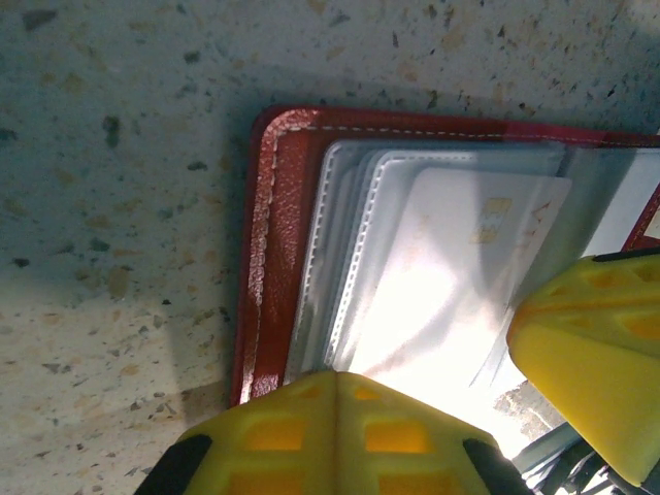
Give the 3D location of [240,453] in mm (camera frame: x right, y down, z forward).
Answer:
(-13, 31, 59)

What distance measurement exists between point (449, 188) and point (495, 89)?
29 mm

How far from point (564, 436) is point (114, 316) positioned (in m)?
0.333

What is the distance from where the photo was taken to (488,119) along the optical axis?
0.087m

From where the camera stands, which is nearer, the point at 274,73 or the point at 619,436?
the point at 274,73

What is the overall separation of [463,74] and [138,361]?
8.6cm

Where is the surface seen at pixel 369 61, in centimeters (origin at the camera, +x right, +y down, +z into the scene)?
(0.7, -3.3, 7.0)

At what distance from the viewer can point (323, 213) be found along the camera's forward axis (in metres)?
0.070

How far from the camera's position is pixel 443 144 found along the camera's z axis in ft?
0.254

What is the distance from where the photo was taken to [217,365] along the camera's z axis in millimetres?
86

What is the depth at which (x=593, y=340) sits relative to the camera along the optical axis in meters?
0.092

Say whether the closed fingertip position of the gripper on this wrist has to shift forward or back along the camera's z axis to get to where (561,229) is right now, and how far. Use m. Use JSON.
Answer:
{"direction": "forward", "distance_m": 0.021}

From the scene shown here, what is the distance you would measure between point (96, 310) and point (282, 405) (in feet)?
0.118

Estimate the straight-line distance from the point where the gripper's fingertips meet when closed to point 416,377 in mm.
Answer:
29

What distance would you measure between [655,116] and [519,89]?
0.075 metres

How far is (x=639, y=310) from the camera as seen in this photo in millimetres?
96

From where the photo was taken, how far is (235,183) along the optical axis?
0.068 meters

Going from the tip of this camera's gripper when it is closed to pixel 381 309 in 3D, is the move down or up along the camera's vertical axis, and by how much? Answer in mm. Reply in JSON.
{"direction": "up", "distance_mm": 21}

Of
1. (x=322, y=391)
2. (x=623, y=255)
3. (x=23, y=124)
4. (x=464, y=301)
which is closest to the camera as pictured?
(x=23, y=124)

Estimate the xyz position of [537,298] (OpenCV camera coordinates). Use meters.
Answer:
(0.060, 0.015, 0.115)

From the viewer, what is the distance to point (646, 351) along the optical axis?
0.280 ft

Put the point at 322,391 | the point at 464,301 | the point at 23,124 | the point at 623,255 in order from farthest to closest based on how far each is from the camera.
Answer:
the point at 623,255 → the point at 464,301 → the point at 322,391 → the point at 23,124

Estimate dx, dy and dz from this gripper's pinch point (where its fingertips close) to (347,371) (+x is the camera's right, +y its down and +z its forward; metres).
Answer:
(0.003, -0.005, 0.000)

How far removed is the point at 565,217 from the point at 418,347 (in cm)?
5.6

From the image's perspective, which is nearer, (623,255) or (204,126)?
(204,126)

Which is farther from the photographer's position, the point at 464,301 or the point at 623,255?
the point at 623,255

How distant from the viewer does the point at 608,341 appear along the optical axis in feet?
0.295
